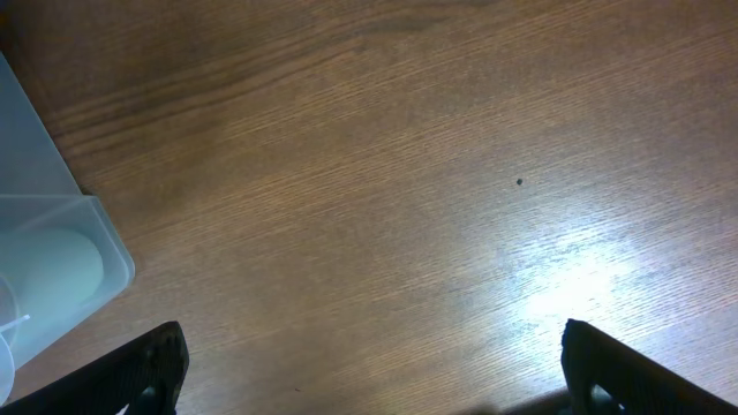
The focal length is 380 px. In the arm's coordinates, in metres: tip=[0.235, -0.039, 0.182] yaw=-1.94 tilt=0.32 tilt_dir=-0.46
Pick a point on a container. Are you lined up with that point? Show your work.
Container: at (65, 258)
Where the gripper would land: (359, 225)
Gap right in the picture ≈ -0.215 m
Gap up in the picture ≈ -0.023 m
Picture right, in the arm's axes = (cos(yaw), sin(yaw)) = (cos(-1.94), sin(-1.94)) = (-0.361, -0.933)
Picture up, in the arm's axes = (-sin(yaw), cos(yaw)) = (0.933, -0.361)
Move = gap right × picture right + gap up × picture up = -0.215 × (-0.361, -0.933) + (-0.023) × (0.933, -0.361) = (0.056, 0.209) m
New position = tip + move = (0.235, -0.039) + (0.056, 0.209) = (0.291, 0.170) m
Length of the move = √(0.056² + 0.209²) = 0.216 m
Lined up (within 0.02 m)? 0.216 ≥ 0.02, so no
